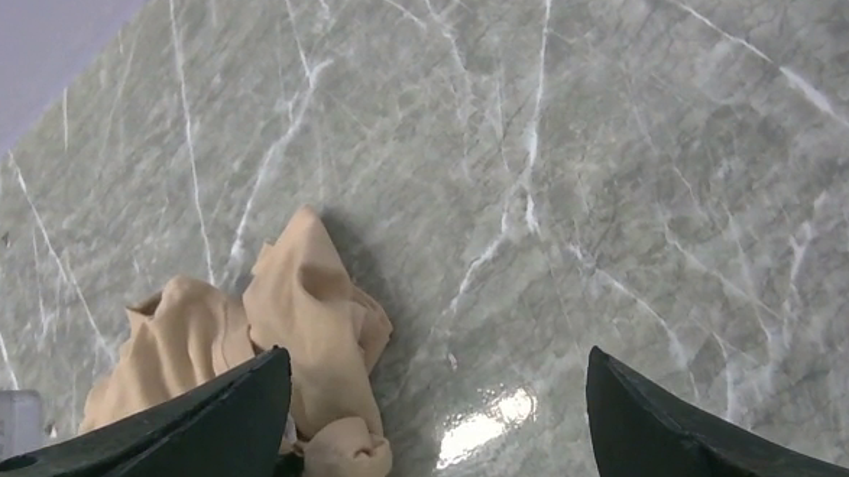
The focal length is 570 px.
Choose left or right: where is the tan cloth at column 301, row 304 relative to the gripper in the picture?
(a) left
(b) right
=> a
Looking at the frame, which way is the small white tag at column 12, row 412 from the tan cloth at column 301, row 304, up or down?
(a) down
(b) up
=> a
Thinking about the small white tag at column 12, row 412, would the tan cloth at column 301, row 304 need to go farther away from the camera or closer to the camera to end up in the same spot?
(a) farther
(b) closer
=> b
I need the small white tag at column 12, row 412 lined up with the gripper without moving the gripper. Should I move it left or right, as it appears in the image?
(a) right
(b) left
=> a
